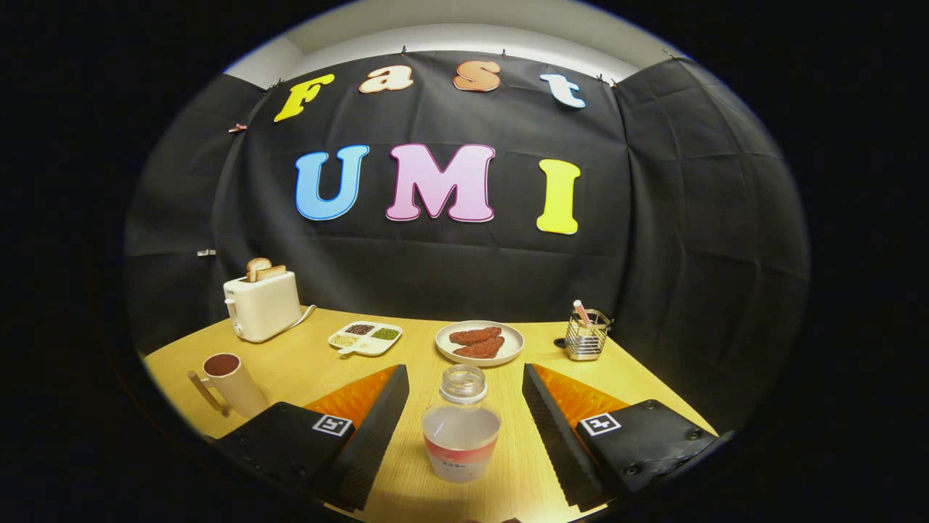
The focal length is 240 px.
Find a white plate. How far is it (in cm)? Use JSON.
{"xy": [511, 347], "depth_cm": 48.0}
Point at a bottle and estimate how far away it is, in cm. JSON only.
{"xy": [459, 420], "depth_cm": 12.6}
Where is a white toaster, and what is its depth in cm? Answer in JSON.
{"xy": [269, 303], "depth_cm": 42.0}
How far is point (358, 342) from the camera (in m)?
0.461
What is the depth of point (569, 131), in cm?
68.8
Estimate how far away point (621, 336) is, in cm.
77.5
